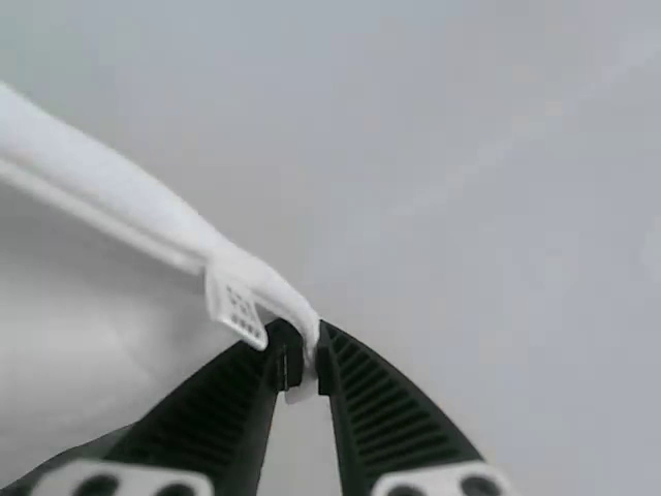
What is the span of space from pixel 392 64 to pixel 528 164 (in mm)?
133

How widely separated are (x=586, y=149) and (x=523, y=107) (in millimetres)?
60

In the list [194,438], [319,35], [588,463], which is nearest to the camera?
[194,438]

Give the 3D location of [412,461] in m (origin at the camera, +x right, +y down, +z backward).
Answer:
(0.013, 0.038, -0.083)

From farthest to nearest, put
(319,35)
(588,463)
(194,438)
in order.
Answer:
(588,463) > (319,35) > (194,438)

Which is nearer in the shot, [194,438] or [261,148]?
[194,438]

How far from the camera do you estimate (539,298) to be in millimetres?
366

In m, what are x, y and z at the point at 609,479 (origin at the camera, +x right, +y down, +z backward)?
(0.209, 0.180, -0.361)

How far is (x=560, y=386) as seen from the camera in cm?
36.5

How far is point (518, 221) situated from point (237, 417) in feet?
1.05

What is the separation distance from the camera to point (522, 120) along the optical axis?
1.180ft

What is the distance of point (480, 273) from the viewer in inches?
14.37

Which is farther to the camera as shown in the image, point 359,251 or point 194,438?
point 359,251

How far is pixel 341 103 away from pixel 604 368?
28.4 centimetres

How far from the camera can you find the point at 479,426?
37.0 centimetres

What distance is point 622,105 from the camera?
0.36 meters

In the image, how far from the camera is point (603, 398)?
362 millimetres

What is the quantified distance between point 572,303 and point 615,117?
0.15 metres

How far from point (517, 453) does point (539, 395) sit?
0.160ft

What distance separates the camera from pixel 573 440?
0.36 metres

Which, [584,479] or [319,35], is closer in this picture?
[319,35]

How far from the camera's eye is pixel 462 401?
370 mm

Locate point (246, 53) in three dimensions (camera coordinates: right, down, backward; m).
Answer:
(-0.060, -0.124, -0.296)
